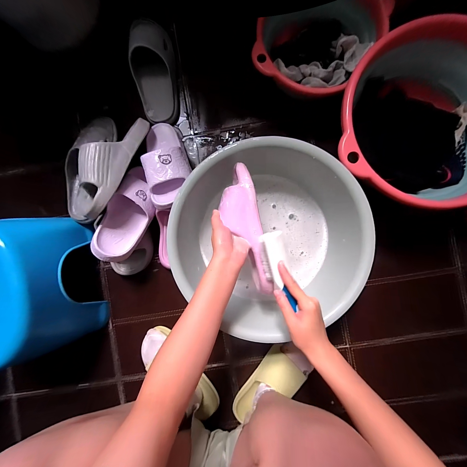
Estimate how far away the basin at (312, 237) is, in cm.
45.5
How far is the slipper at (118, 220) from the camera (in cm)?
46.8
